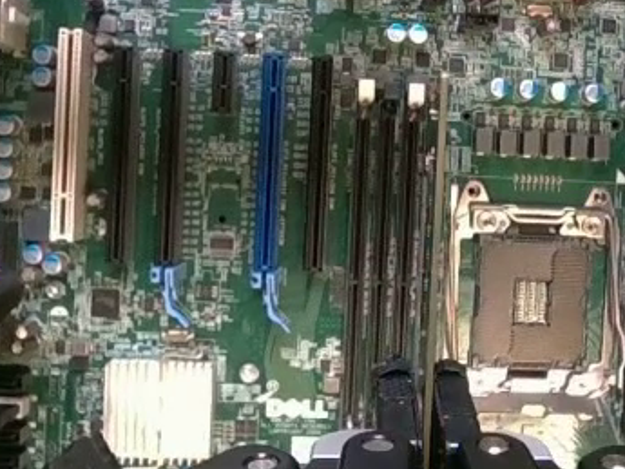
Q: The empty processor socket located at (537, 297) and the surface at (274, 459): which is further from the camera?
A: The empty processor socket located at (537, 297)
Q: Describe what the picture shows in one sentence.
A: A gripper with black fingers is held over a green Dell computer motherboard that has a blue expansion slot, a pale heatsink and a processor socket in a metal frame.
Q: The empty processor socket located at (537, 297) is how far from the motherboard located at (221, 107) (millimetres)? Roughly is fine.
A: Approx. 157 mm
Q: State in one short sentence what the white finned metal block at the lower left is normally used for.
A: It is a heatsink, used to draw heat away from a chip.
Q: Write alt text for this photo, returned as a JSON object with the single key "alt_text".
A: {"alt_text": "A green Dell motherboard with expansion slots, memory slots and an empty processor socket, with black gripper fingers at the bottom edge."}
